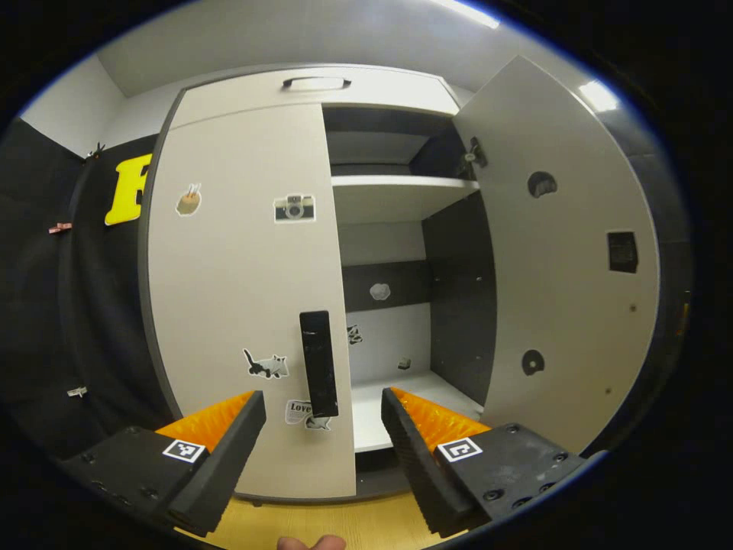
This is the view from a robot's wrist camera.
Prompt: Tell me the distance from the viewpoint to the surface at (369,312). Answer in cm.
Response: About 58.9 cm.

Prompt: Which is farther out, the black vertical handle seen at (319,363) or the white shelf seen at (400,184)?
Response: The white shelf.

Prompt: What's the spatial distance between the surface at (475,291) and the surface at (413,341)? Answer in cm.
Response: About 26.2 cm.

Prompt: What's the z-distance of the surface at (400,221) from the camera? Answer in cm.
Response: About 59.8 cm.

Prompt: is the camera less than 5 cm away from the surface at (444,446)
Write 1 for yes and 0 for no.
Response: 0

Prompt: How far away does the surface at (475,291) sit from the point where this was shot? Answer in cm.
Response: About 41.9 cm.

